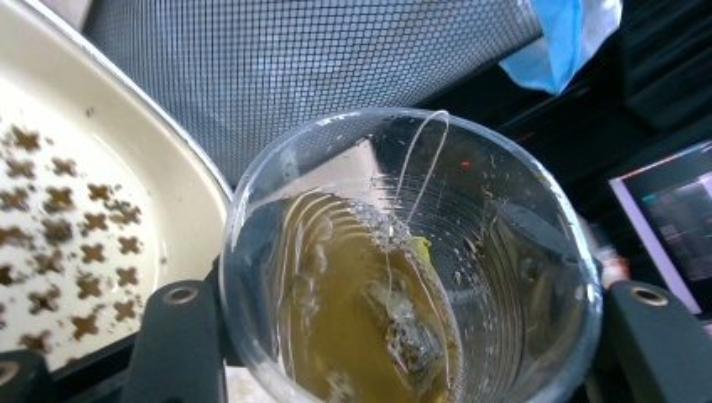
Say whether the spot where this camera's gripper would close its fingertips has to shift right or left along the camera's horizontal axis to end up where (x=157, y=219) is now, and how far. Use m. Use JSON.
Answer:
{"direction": "left", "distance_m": 0.082}

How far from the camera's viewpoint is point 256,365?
0.065m

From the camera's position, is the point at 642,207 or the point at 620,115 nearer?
the point at 642,207

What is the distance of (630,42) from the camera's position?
1214 mm

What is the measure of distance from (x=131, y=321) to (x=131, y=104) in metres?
0.072

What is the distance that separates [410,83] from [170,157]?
137 millimetres

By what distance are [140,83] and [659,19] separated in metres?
1.544

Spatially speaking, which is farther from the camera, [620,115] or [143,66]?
[620,115]

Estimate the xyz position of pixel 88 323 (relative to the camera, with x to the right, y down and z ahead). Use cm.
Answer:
(-7.9, 3.6, 10.7)

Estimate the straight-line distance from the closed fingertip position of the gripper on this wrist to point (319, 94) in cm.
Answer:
12.6

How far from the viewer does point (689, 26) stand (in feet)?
3.775

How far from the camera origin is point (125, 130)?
0.420 feet

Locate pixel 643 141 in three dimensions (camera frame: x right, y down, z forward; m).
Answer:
(1.035, -0.212, 1.299)

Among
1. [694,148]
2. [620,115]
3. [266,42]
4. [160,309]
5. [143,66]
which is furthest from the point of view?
[620,115]

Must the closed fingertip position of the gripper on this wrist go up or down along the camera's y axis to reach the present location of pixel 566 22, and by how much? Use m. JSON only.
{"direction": "up", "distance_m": 0.077}

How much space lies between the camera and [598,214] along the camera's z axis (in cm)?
139.8

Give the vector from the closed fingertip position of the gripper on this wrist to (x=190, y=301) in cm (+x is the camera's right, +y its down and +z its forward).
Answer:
(-3.9, 1.2, -4.5)

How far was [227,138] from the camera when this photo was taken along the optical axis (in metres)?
0.240

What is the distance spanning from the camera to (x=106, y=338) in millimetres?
109

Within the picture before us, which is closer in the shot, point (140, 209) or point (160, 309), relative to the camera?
point (160, 309)

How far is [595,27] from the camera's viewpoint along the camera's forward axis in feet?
0.505

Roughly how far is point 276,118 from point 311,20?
68 millimetres

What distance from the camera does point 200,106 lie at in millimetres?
221

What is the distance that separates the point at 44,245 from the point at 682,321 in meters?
0.154

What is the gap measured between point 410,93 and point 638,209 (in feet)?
4.648

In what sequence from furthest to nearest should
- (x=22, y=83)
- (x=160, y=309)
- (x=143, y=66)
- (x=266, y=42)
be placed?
(x=143, y=66), (x=266, y=42), (x=22, y=83), (x=160, y=309)

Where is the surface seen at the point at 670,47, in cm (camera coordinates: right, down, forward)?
(103.5, -50.3, 119.1)
